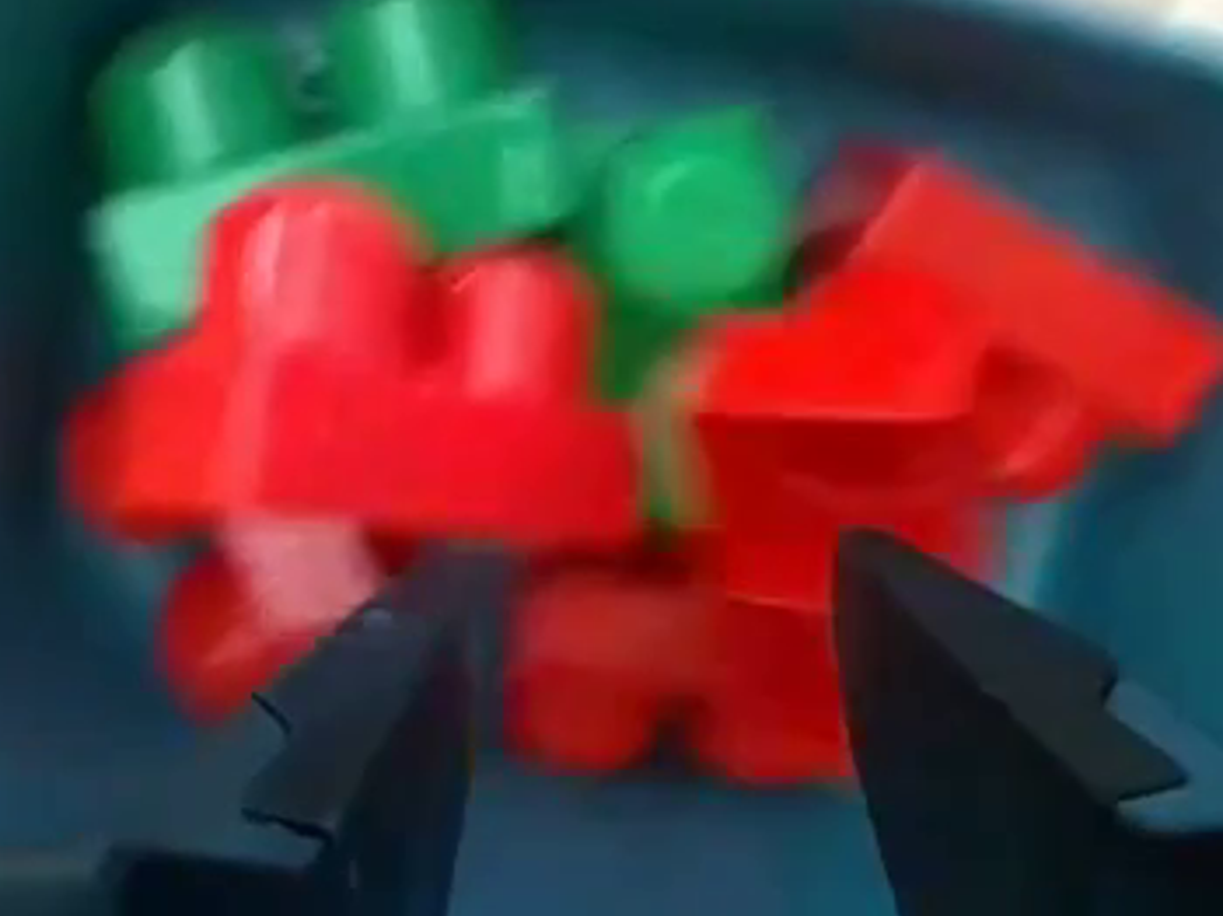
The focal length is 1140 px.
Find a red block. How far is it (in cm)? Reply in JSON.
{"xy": [368, 386], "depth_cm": 13.2}
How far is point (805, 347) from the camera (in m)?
0.15
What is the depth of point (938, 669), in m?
0.08
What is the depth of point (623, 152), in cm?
15.1
